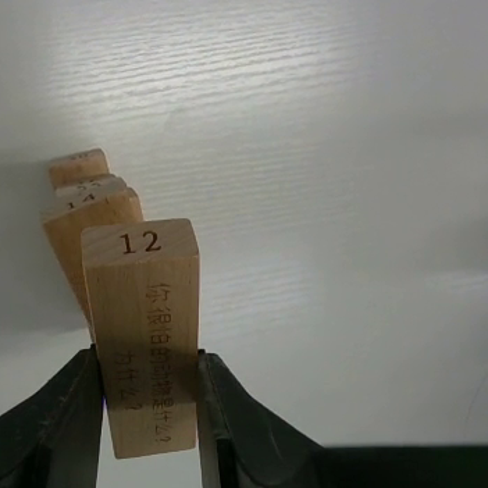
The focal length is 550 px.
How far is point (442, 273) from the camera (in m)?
0.309
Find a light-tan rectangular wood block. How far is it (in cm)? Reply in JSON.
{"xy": [142, 267], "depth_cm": 11.6}
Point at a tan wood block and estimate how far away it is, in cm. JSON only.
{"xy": [117, 207], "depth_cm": 14.7}
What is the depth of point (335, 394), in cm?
32.4
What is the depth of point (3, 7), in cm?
20.8
